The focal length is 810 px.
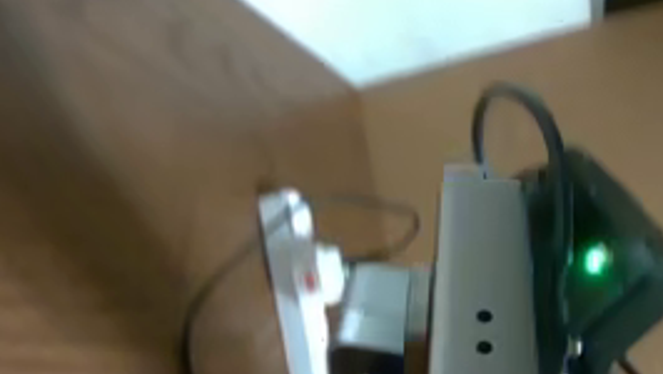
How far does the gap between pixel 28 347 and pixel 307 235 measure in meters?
0.37

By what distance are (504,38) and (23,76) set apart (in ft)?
2.43

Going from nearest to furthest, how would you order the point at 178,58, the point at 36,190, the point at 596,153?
the point at 36,190, the point at 178,58, the point at 596,153

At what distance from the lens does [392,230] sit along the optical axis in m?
1.17

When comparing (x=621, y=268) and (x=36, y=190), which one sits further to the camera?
(x=36, y=190)

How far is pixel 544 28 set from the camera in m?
1.07

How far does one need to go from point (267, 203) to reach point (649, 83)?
0.56 m

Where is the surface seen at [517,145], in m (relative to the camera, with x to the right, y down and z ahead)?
(0.259, -0.057, 1.104)

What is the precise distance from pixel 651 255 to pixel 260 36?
26.27 inches

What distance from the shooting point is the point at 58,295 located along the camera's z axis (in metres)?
0.48

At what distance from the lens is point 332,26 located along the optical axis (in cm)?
96.0

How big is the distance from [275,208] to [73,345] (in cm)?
32.3

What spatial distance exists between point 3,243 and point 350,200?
0.64 meters

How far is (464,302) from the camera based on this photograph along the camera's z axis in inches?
3.37

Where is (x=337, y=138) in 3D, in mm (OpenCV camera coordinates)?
(13, -64, 1082)

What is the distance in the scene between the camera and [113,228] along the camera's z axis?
54.4cm

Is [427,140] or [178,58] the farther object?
[427,140]

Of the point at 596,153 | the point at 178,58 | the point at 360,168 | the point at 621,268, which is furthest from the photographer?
the point at 360,168

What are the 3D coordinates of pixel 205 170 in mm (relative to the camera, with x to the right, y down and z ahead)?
(-98, -14, 691)

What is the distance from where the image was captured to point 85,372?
48.7 centimetres

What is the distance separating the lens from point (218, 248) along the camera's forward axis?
0.68 metres

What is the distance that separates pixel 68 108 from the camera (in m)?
0.53

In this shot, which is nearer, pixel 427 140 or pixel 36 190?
pixel 36 190
